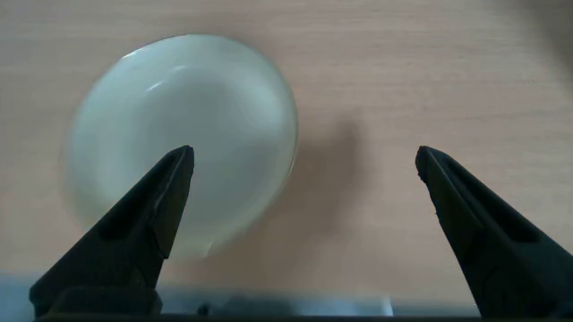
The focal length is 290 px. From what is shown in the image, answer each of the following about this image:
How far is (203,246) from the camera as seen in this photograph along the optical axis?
0.178 m

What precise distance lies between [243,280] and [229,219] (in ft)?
0.121

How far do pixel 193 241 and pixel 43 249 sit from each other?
0.320ft

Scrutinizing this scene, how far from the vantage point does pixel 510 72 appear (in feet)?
0.676

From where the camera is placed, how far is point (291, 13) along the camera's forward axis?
0.241 meters

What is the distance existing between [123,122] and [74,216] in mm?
72

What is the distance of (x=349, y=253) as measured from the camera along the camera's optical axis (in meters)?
0.172

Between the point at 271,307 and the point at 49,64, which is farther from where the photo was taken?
the point at 49,64

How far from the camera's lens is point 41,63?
0.243 metres

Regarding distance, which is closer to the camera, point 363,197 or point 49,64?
point 363,197

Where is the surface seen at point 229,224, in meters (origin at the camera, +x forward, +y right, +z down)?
(0.181, -0.034, 0.040)

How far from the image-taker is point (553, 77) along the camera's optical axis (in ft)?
0.663

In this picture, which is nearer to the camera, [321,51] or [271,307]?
[271,307]

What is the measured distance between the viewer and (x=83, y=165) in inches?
8.08

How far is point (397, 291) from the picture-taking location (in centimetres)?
16.4

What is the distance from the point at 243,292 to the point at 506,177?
0.573 ft

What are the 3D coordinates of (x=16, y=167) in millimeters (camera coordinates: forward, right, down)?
(209, -191, 5)

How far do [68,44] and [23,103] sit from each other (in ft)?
0.200

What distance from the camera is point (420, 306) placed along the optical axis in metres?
0.162

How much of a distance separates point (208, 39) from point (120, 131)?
0.301 ft

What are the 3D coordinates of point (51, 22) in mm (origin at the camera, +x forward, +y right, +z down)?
(260, -207, -122)
